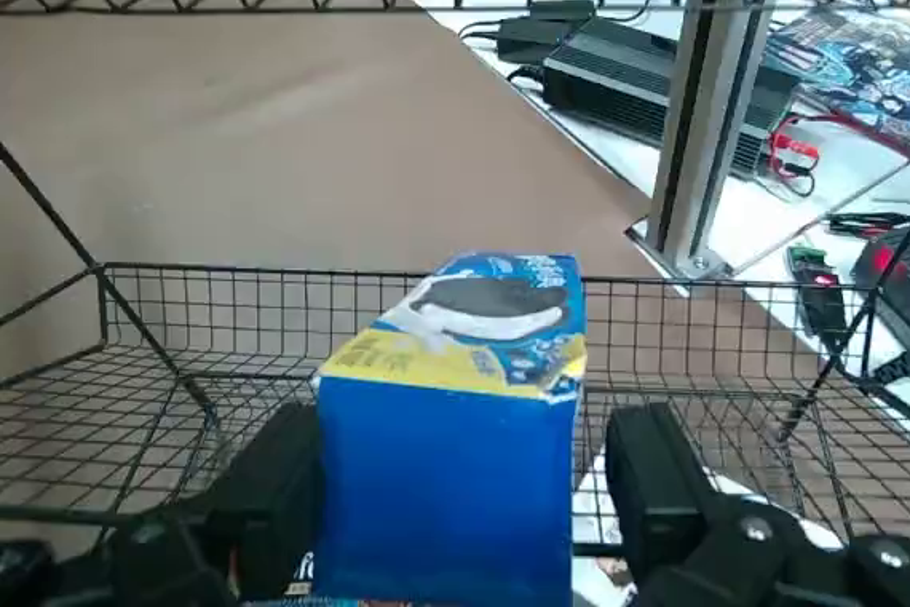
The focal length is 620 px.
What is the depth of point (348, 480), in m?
0.125
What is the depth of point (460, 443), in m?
0.120
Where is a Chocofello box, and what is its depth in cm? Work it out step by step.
Pixel: (449, 400)
Edges: (322, 421), (572, 432)
Size in the image = sqrt((572 - 322)^2 + (432 - 421)^2) = 250 px
True size ≈ 5.0 cm
Depth = focal length * true size / size in the image = 620 * 5.0 / 250 = 12.4 cm
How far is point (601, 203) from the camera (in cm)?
58.4
